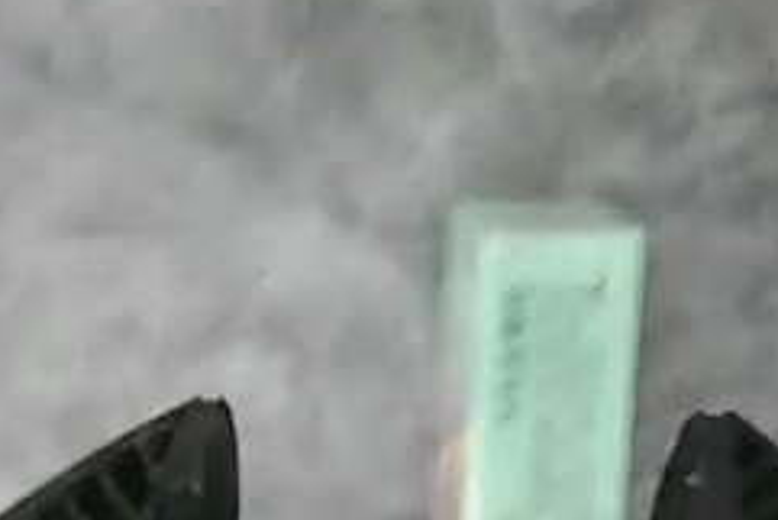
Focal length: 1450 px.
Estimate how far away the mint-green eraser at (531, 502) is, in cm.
15.7
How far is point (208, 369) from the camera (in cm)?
16.4
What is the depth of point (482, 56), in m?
0.155
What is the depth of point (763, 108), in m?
0.154
